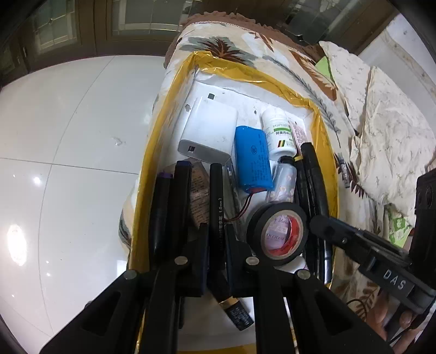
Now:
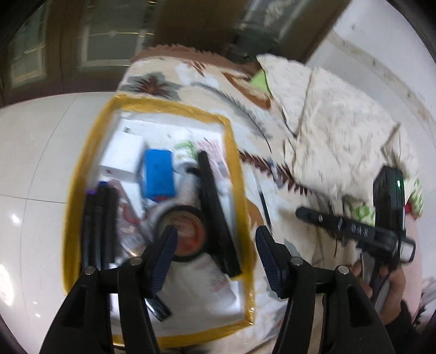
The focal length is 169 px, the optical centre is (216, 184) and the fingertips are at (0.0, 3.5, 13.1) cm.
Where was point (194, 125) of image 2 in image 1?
[281, 105]
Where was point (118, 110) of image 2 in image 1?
[195, 70]
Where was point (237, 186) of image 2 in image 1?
[330, 185]
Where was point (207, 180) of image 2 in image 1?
[311, 176]
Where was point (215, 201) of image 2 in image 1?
[317, 201]
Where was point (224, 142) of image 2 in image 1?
[310, 130]
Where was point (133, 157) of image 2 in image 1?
[228, 133]
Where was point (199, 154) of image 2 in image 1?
[303, 144]
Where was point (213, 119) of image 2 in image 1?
[302, 102]
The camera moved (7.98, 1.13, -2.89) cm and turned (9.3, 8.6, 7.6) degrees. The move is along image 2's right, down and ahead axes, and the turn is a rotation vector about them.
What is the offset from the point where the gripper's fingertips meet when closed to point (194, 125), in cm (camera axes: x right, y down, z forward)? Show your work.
Same point in image 1: (281, 105)
Lens distortion: too large to triangulate
Depth by eye ≈ 25.8 cm
Right of the camera ≈ -3.6 cm
Down from the camera ≈ -9.5 cm
Offset = (right, down, depth) − fingertips = (-3.6, -9.5, 25.8) − (0.0, 3.5, 13.1) = (-3.6, -13.0, 12.7) cm
Between the fingers? no
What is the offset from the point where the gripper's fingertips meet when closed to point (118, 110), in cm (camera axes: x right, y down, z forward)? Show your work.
Same point in image 1: (195, 70)
Lens distortion: too large to triangulate
Depth by eye ≈ 19.8 cm
Right of the camera ≈ -14.2 cm
Down from the camera ≈ -10.9 cm
Offset = (right, down, depth) − fingertips = (-14.2, -10.9, 19.8) − (0.0, 3.5, 13.1) = (-14.2, -14.4, 6.7) cm
Between the fingers? no
